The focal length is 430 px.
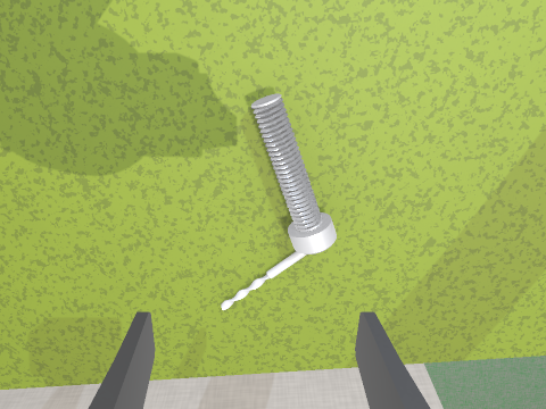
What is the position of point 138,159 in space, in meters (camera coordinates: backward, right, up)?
(-0.231, -0.074, 0.025)

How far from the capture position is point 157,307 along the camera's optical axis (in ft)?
0.903

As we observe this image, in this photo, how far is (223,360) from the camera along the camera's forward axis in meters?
0.296

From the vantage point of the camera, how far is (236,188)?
0.785 ft

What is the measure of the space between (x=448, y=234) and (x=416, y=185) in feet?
0.126

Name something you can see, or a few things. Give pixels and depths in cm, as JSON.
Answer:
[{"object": "bolt", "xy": [292, 178], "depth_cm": 21.7}]

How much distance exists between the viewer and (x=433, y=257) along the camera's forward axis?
26.1 centimetres

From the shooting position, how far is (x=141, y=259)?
0.850ft

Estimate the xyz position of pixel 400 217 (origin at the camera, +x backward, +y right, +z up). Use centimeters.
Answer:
(-24.9, 7.3, -0.7)

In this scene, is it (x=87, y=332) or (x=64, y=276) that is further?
(x=87, y=332)

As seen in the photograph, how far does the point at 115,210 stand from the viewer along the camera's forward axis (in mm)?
244

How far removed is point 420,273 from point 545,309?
8.6 centimetres

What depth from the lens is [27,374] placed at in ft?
0.985

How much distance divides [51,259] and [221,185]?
11.9cm

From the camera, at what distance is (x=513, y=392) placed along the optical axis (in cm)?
136.7

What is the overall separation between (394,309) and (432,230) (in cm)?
6.0
